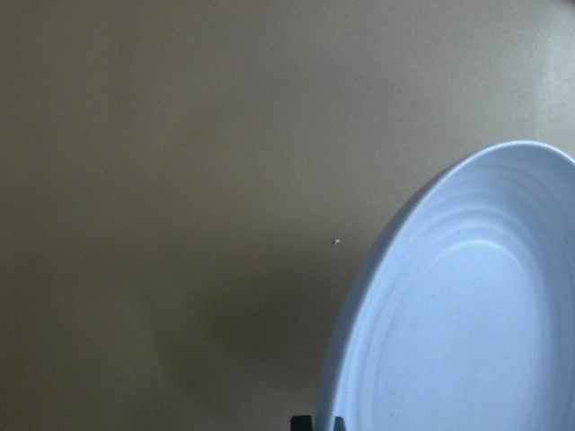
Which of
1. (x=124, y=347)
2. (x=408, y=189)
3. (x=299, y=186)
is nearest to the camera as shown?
(x=124, y=347)

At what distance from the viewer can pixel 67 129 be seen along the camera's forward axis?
0.191 meters

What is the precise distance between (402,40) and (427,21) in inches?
0.87

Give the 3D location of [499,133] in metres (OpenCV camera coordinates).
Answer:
(0.143, -0.057, 0.282)

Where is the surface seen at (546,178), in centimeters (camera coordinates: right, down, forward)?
(12.2, -1.9, 19.6)

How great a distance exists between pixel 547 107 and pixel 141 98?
0.273 m

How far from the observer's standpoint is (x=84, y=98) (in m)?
0.193

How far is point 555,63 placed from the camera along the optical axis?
0.296 m

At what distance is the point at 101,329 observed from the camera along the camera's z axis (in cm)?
20.1

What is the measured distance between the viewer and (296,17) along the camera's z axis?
22.6 centimetres

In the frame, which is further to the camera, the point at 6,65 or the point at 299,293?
the point at 299,293

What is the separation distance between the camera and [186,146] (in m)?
0.210

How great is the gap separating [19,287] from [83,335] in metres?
0.036

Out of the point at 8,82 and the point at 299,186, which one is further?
the point at 299,186

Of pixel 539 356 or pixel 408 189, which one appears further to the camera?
pixel 408 189

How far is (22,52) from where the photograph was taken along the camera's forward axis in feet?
0.599

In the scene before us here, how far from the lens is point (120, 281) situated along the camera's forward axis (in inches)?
7.98

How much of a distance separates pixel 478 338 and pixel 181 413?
0.510ft

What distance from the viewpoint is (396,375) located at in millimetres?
182

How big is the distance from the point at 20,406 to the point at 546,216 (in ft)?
0.879

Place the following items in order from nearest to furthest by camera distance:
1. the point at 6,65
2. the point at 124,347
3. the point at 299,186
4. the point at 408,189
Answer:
the point at 6,65 → the point at 124,347 → the point at 299,186 → the point at 408,189

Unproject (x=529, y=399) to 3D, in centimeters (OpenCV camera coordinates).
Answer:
(12.7, 9.5, 21.9)

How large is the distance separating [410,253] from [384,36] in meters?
0.140
